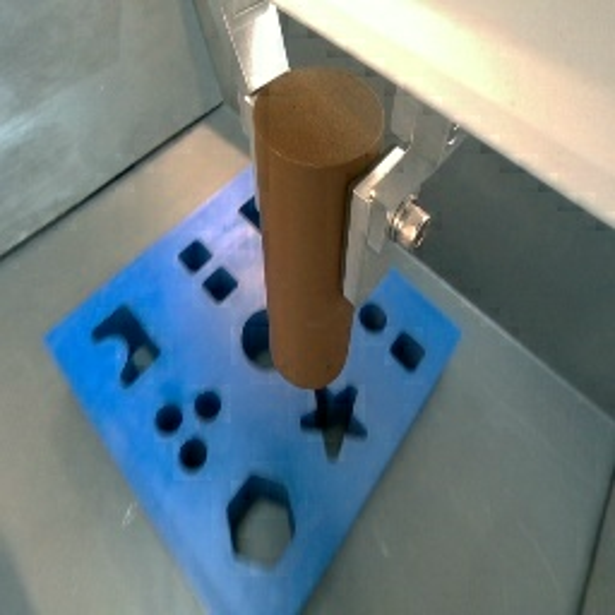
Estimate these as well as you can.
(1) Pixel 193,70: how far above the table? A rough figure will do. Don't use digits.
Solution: three centimetres
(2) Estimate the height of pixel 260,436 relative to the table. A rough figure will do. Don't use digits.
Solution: five centimetres
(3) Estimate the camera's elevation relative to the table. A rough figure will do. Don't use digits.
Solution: twenty-nine centimetres
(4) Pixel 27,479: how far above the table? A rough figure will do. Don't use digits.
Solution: zero centimetres
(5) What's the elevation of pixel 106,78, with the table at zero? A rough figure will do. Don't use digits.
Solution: five centimetres
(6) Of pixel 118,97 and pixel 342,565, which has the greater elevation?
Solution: pixel 118,97
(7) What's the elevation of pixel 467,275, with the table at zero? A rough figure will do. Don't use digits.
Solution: two centimetres
